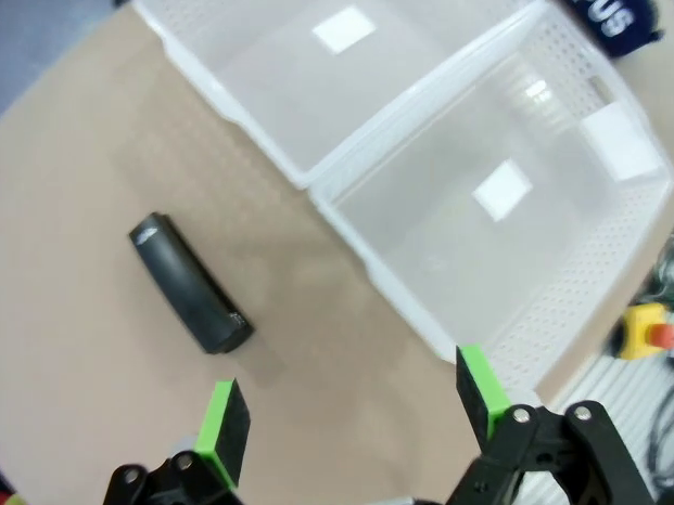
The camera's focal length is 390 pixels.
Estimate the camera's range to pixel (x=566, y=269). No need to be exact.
The depth is 14 in.
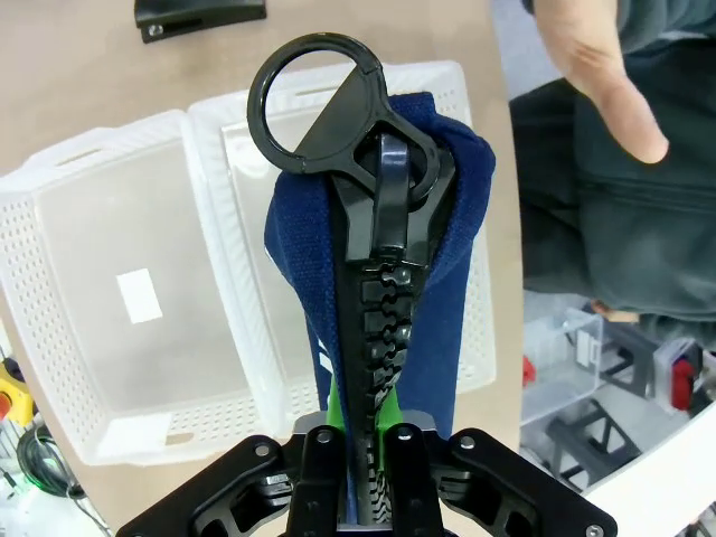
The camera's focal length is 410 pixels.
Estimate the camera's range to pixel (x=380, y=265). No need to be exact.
The depth is 4 in.
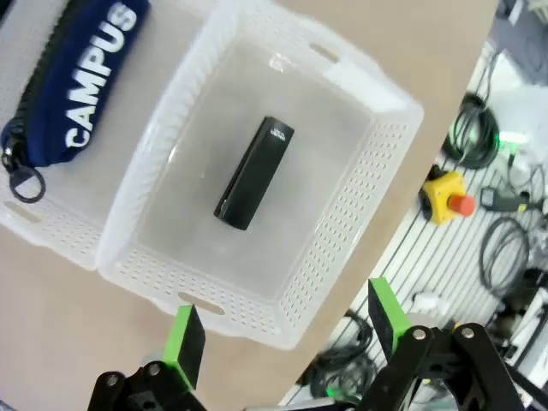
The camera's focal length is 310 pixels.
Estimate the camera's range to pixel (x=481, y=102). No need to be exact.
The depth is 18 in.
